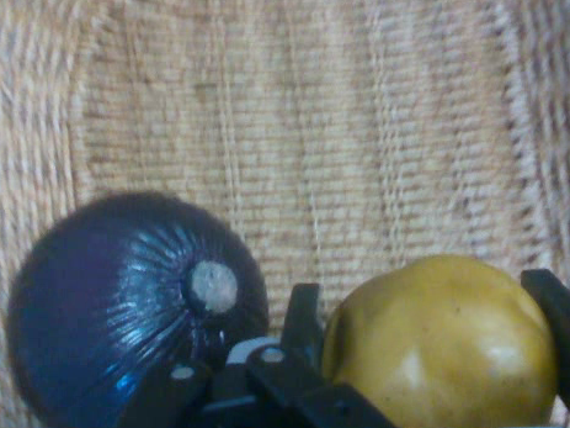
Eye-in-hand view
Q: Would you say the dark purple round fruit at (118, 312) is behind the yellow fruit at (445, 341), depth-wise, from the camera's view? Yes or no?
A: Yes
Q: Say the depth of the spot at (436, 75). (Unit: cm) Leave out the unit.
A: 27.8
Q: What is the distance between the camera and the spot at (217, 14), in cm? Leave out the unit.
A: 28.8
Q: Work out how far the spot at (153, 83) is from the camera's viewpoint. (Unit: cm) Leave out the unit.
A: 28.7
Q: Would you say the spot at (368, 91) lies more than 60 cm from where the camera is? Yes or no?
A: No
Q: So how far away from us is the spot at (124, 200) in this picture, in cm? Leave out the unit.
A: 21.5
